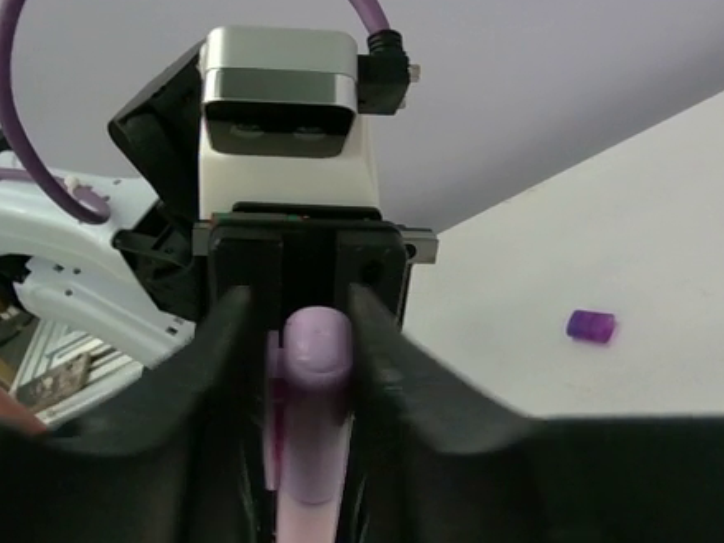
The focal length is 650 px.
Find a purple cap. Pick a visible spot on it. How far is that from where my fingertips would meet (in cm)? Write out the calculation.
Where the fingertips would meet: pixel (298, 305), depth ≈ 14.9 cm
Purple cap: pixel (589, 327), depth ≈ 51.4 cm
Forward = object depth − fingertip depth = 51.4 − 14.9 = 36.5 cm
Right of the fingertips ≈ 22.8 cm
Down from the fingertips ≈ 6.9 cm
Distance = √(forward² + right² + down²) = √(36.5² + 22.8² + 6.9²) = 43.6 cm
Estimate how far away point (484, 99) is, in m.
0.711
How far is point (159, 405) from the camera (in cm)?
8.3
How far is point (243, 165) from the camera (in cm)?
20.3
